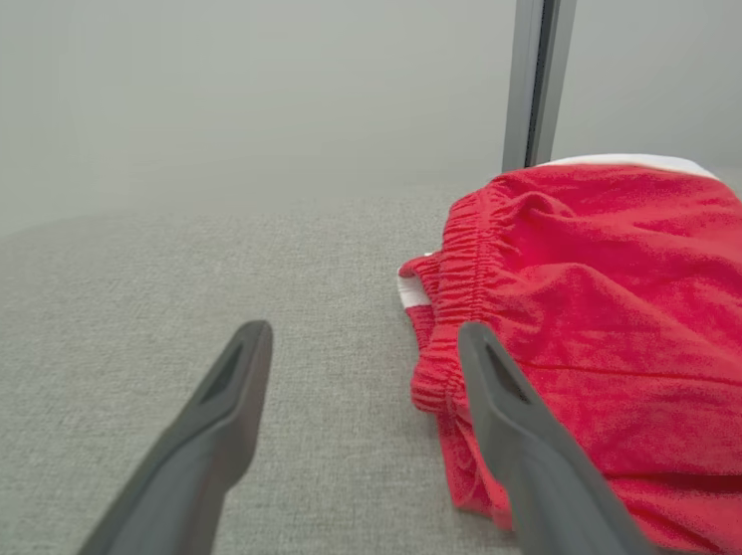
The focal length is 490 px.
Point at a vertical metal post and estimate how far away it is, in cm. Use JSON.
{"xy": [532, 24], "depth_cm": 56.3}
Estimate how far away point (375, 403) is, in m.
0.196
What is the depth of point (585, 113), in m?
0.624
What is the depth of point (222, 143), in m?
0.639
